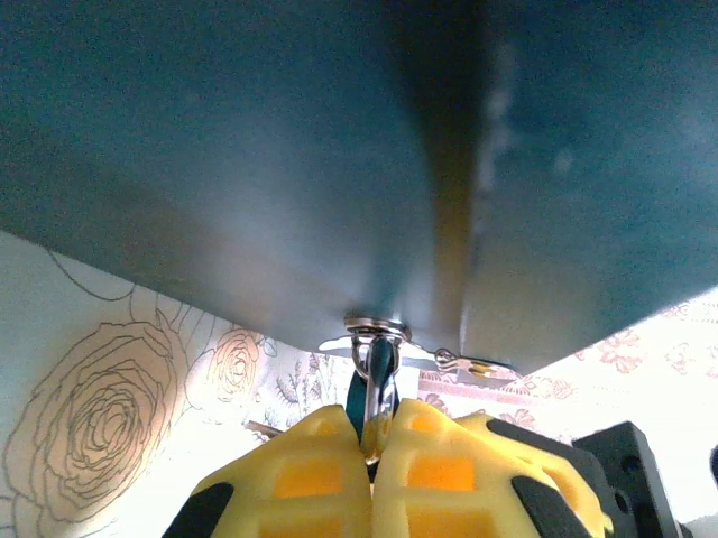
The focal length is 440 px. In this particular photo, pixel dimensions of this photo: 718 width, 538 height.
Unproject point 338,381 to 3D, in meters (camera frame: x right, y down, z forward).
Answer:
(-0.013, 0.057, 0.224)

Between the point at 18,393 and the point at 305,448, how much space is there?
0.043m

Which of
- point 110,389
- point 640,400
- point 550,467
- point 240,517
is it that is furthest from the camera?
point 640,400

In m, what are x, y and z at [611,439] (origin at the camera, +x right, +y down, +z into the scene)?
(0.085, 0.058, 0.148)

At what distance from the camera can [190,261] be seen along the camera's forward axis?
70mm

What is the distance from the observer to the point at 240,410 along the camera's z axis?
0.126 metres

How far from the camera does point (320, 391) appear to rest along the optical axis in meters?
0.197

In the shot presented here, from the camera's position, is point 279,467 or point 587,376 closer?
point 279,467

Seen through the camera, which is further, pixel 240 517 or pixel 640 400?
pixel 640 400

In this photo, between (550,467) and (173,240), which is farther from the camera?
(550,467)

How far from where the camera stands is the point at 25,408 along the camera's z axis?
62mm

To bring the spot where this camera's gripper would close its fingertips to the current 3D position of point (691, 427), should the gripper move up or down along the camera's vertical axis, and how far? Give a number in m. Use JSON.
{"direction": "down", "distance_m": 0.188}

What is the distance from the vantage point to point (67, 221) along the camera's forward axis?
5.6 centimetres

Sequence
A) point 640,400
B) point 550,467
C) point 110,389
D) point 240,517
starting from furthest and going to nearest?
point 640,400, point 550,467, point 110,389, point 240,517

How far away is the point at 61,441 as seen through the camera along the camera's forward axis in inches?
2.69

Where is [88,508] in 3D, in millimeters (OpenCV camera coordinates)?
(-48, 41, 75)

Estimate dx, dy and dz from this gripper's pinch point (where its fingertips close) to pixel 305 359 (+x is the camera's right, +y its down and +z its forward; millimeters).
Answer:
(-25, 1, 80)

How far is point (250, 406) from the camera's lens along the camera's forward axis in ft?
0.432

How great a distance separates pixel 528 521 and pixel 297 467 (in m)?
0.036

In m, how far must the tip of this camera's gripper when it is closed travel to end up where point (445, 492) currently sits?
0.035

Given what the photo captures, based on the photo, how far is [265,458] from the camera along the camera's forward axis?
0.229ft

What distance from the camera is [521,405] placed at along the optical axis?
0.661 meters

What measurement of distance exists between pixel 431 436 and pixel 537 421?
660 mm

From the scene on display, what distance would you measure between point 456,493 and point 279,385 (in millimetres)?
101

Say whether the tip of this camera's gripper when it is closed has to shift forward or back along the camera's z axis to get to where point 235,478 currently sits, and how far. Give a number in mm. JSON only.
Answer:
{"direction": "back", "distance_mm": 29}

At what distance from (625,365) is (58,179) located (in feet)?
2.425

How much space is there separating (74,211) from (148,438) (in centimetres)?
5.5
